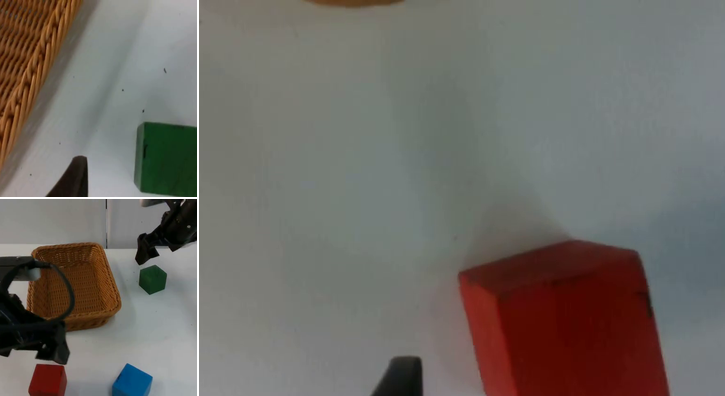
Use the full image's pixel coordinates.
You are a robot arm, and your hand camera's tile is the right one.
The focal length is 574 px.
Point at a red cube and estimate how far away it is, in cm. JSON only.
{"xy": [563, 338], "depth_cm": 17.3}
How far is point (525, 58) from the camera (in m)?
0.22
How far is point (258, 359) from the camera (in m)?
0.20
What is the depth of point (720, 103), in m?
0.23
